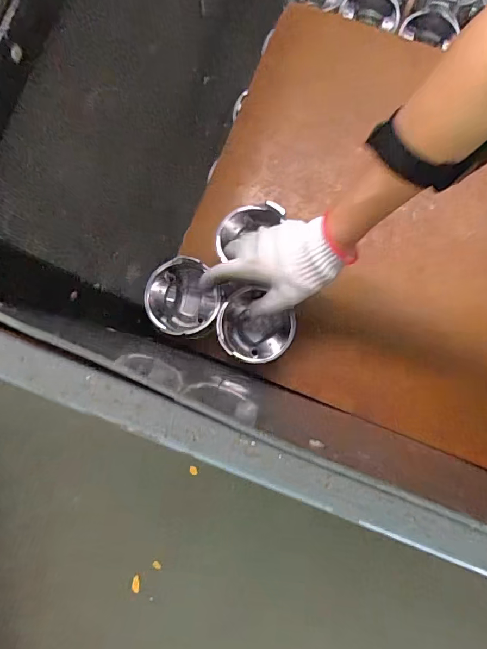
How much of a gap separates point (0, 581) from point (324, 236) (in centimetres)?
88.1

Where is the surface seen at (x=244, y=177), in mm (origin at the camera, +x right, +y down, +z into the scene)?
(3, -201, 586)

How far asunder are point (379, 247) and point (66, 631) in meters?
0.918

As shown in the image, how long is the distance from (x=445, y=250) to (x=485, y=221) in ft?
0.215

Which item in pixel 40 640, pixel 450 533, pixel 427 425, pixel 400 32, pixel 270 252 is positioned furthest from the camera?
pixel 40 640

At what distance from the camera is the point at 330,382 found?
55.9 centimetres

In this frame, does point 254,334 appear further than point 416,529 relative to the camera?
Yes

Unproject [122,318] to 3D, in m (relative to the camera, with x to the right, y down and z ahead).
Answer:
(-0.162, -0.008, 0.581)

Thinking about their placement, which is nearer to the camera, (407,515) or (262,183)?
(407,515)

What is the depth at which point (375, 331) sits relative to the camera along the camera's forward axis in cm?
57.0

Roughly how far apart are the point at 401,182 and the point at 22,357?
29.6 centimetres

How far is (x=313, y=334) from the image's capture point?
56.2 cm

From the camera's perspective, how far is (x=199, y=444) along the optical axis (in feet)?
0.630

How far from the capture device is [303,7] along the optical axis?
1.975 feet

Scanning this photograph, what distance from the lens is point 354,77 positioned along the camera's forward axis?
0.581 metres

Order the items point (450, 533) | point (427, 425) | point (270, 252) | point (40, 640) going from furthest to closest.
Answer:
1. point (40, 640)
2. point (427, 425)
3. point (270, 252)
4. point (450, 533)

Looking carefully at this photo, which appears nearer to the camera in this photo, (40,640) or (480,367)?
(480,367)

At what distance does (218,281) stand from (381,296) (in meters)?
0.236

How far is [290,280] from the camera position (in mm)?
429

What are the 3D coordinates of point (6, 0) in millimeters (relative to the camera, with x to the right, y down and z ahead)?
(-121, -166, 223)

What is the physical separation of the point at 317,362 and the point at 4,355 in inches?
16.39

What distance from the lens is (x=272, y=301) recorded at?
44.4cm

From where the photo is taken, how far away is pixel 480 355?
565 mm
